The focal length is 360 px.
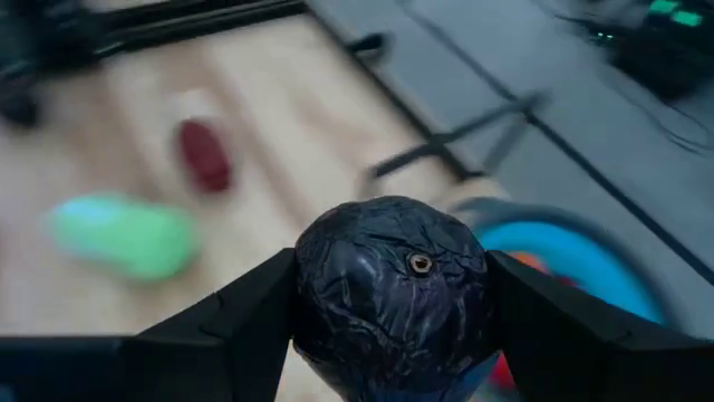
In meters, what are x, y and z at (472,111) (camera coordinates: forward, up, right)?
(1.893, 0.483, 0.602)

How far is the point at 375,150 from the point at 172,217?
0.269m

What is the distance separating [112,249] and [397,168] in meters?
0.331

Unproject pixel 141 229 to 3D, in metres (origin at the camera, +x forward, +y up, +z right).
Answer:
(0.317, -0.023, -0.192)

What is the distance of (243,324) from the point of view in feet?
0.213

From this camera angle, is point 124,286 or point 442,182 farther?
point 442,182

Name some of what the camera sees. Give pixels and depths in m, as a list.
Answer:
- dark purple fruit (389, 293): 0.084 m

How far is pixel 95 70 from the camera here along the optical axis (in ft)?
1.600

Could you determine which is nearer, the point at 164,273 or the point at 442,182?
the point at 164,273

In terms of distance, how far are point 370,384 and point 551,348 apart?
4.0 cm

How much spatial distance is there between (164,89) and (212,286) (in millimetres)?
294

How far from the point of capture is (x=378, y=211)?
0.335 feet

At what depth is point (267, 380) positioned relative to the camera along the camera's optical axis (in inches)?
3.12

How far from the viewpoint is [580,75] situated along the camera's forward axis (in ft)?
7.228

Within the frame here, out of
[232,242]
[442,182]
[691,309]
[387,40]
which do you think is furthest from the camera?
[691,309]

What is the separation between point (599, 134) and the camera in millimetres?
1872

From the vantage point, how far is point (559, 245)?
1.096ft

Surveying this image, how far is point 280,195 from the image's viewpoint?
43.3cm
